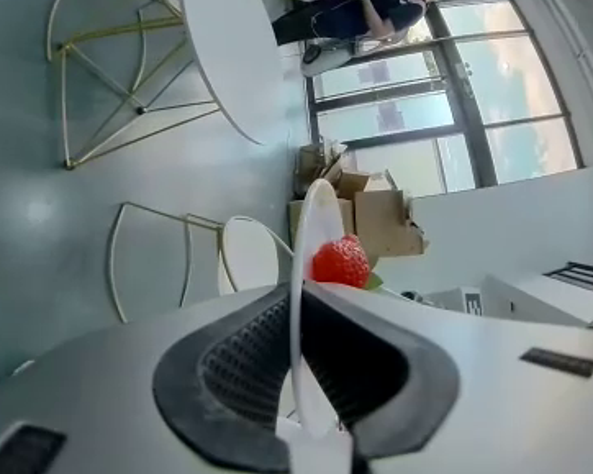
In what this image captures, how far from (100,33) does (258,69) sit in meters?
0.492

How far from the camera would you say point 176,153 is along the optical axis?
111.5 cm

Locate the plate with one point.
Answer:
(315, 237)

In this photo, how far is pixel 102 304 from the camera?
763 mm

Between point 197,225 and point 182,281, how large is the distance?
0.981ft

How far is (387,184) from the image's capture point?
3.011 metres

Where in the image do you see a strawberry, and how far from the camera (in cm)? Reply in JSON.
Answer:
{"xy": [339, 261], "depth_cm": 14.6}

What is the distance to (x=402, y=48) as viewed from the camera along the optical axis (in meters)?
3.266

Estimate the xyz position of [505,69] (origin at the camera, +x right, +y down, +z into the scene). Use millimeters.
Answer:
(3615, -2535, 2783)

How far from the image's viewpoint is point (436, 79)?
125.32 inches

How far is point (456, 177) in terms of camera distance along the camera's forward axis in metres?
3.356

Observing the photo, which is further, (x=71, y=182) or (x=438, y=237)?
(x=438, y=237)

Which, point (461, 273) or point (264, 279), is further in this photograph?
point (461, 273)

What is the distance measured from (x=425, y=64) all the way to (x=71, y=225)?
4.793m

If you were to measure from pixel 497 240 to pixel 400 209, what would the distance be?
1.603 metres

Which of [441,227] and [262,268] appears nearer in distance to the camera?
[262,268]

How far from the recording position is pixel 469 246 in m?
3.080

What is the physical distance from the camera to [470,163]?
10.639 ft

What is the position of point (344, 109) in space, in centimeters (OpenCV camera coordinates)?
(83.5, -210.4, 370.5)
